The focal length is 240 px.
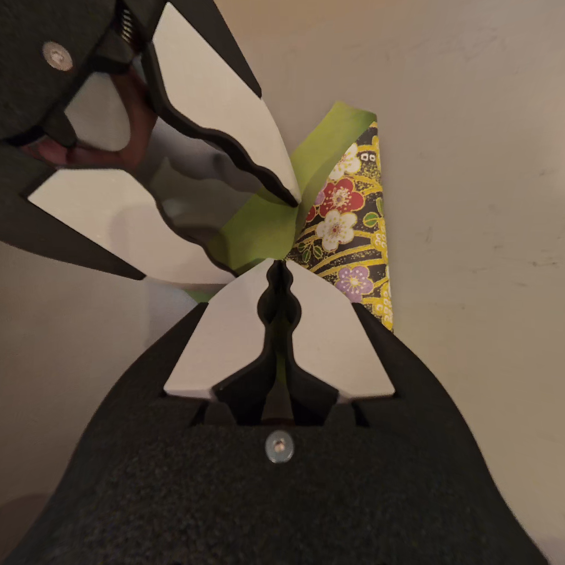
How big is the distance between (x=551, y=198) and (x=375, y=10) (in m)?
0.17

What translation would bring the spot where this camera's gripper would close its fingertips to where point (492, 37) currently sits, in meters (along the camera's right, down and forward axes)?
(0.136, -0.147, 0.010)

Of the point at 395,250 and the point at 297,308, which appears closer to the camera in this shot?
the point at 297,308

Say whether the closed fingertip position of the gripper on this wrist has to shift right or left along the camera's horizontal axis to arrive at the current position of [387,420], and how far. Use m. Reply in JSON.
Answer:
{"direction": "right", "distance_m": 0.026}

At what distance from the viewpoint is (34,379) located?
0.15 m

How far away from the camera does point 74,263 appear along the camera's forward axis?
82 mm

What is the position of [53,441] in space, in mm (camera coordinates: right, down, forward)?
(-137, 95, 142)

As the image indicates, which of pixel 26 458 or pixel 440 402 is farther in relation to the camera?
pixel 26 458

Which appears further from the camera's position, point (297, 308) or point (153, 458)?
point (297, 308)

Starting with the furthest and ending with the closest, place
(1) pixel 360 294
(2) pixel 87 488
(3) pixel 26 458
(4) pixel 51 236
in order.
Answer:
(3) pixel 26 458 → (1) pixel 360 294 → (4) pixel 51 236 → (2) pixel 87 488

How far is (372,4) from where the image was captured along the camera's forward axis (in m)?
0.16

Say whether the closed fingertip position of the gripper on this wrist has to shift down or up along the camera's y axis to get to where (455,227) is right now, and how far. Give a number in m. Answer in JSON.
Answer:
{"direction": "up", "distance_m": 0.023}

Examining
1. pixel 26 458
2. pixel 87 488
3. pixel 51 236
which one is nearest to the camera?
pixel 87 488

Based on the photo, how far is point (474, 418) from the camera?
0.14 metres

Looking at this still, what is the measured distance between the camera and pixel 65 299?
14.9 cm

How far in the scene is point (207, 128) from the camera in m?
0.09

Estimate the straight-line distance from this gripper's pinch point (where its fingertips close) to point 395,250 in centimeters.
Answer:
7.1

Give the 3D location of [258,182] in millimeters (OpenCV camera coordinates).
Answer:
(-16, -64, 152)

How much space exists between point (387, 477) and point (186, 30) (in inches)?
5.44

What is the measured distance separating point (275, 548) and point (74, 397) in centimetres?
16.7

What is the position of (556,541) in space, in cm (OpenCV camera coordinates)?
(14.8, 14.0, 12.8)

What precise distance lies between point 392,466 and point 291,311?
6.2 cm

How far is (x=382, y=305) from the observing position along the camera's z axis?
0.369 feet

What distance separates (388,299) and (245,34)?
0.20m

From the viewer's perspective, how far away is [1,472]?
141 mm

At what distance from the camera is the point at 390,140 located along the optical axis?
0.15m

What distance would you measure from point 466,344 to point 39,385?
10.16 inches
